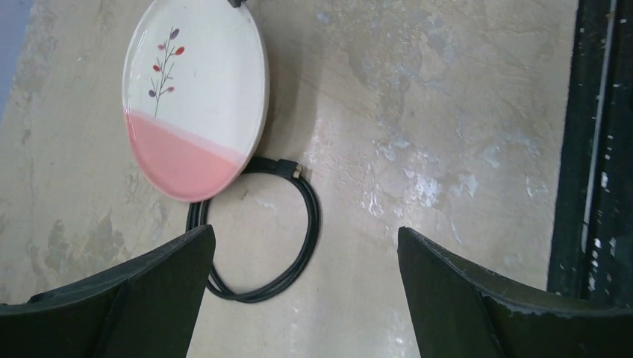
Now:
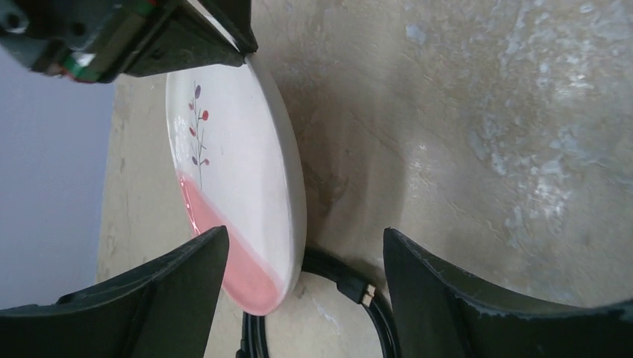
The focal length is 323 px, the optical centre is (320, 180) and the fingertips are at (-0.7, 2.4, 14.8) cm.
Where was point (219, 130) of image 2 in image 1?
[195, 58]
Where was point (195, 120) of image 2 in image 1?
[164, 57]
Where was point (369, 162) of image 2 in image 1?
[296, 94]
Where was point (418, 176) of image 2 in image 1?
[326, 96]
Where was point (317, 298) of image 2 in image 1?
[258, 195]
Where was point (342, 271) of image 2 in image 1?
[277, 163]
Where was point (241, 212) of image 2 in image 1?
[208, 118]
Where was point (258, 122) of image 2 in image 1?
[243, 44]
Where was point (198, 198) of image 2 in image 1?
[148, 127]
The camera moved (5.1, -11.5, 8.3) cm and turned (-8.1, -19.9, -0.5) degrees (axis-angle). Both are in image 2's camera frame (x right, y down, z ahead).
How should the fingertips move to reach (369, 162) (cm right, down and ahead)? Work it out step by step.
In image 1: (296, 94)
Lens distortion: small
With the camera's turn undone = (296, 94) rotated by (8.1, 19.9, 0.5) degrees = (413, 38)
Disparity in y = 38 - 162 = -124 px
Pixels from centre = 38 - 180 = -142 px
Depth = (focal length * move down - pixels from centre * move ahead) / disparity = (323 * (-11.5) - (-142) * 8.3) / (-124) = (-3714.5 - (-1178.6)) / (-124) = -2535.9 / (-124) = 20.5 cm
Right of the camera = (x - centre x) * depth / focal length = (369 - 320) * 20.5 / 323 = 3.1 cm
Down from the camera = (y - centre y) * depth / focal length = (162 - 180) * 20.5 / 323 = -1.1 cm
From the fingertips = (right, down, depth) - fingertips = (3.1, -1.1, 20.5) - (-0.7, 2.4, 14.8) = (3.8, -3.5, 5.7) cm
If I closed now, would that point be between the fingertips? no
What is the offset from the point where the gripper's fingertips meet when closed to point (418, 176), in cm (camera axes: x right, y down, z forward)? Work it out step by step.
In image 1: (326, 96)
Lens distortion: small
With the camera's turn undone = (326, 96) rotated by (8.1, 19.9, 0.5) degrees = (448, 37)
Disparity in y = 37 - 176 = -139 px
Pixels from centre = 37 - 180 = -143 px
Depth = (focal length * move down - pixels from centre * move ahead) / disparity = (323 * (-11.5) - (-143) * 8.3) / (-139) = (-3714.5 - (-1186.9)) / (-139) = -2527.6 / (-139) = 18.2 cm
Right of the camera = (x - centre x) * depth / focal length = (418 - 320) * 18.2 / 323 = 5.5 cm
Down from the camera = (y - centre y) * depth / focal length = (176 - 180) * 18.2 / 323 = -0.2 cm
From the fingertips = (right, down, depth) - fingertips = (5.5, -0.2, 18.2) - (-0.7, 2.4, 14.8) = (6.2, -2.6, 3.4) cm
If I closed now, would that point be between the fingertips? no
